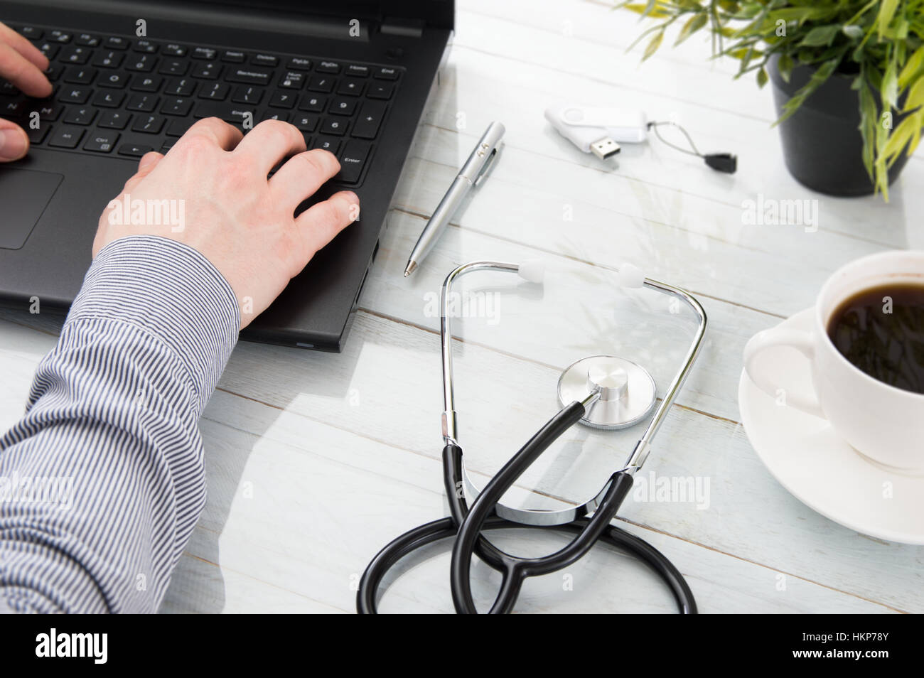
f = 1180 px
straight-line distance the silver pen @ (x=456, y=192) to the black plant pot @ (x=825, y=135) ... 10.4in
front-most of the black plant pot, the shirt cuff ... the shirt cuff
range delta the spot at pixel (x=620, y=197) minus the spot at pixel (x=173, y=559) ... 8.3in
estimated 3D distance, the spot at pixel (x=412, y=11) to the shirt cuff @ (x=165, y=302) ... 13.9in
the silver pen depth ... 33.2in
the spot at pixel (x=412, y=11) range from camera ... 36.6in
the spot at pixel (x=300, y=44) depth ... 36.1in
